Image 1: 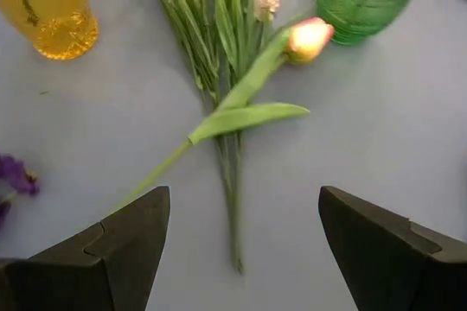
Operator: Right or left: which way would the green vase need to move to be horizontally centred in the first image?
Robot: Left
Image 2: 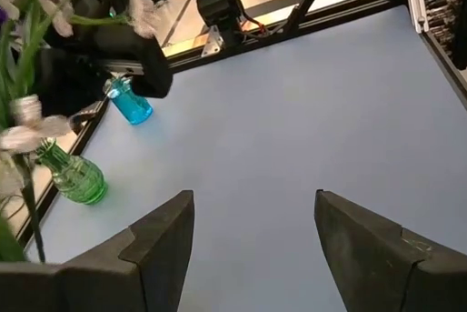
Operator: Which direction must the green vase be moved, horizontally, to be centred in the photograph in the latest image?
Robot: Right
